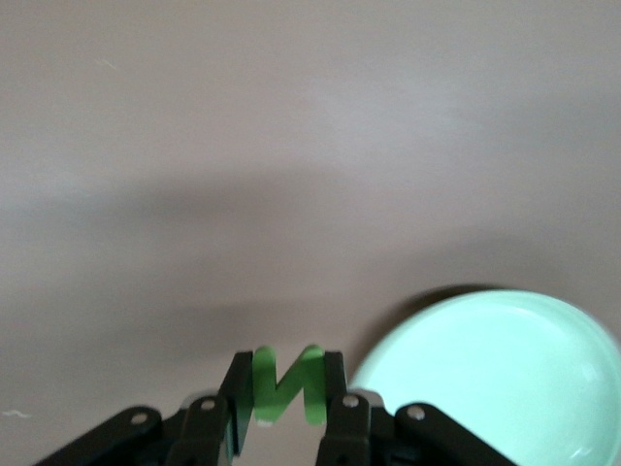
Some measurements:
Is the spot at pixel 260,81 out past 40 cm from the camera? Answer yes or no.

No

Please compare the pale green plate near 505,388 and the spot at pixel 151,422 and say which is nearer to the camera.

spot at pixel 151,422

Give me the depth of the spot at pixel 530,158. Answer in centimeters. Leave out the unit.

24.7

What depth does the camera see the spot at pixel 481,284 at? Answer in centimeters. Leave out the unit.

26.1

